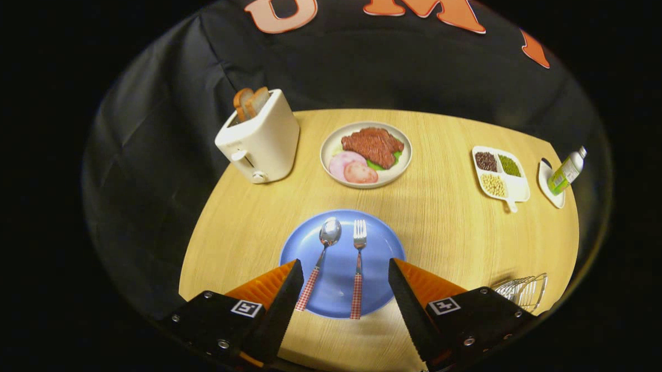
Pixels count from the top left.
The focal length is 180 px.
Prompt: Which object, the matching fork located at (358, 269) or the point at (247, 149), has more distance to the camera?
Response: point at (247, 149)

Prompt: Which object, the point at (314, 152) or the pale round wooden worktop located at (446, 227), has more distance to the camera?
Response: point at (314, 152)

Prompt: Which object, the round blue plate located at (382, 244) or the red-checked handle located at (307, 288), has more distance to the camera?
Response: round blue plate

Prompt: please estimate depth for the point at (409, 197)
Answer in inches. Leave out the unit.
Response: 12.7

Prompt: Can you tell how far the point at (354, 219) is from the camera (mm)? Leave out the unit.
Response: 309

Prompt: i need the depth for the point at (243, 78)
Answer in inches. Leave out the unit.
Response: 23.3

